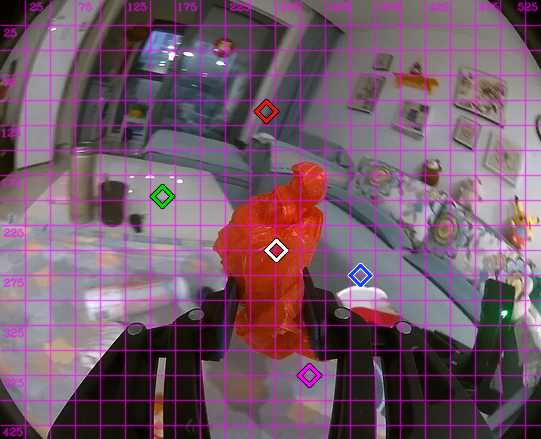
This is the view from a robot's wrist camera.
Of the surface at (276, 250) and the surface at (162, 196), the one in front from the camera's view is the surface at (276, 250).
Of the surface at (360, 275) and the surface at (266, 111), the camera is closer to the surface at (360, 275).
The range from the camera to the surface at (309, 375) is 26.4 cm.
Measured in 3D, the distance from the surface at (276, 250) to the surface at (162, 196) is 64.1 cm.
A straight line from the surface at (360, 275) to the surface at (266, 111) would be 205.3 cm long.
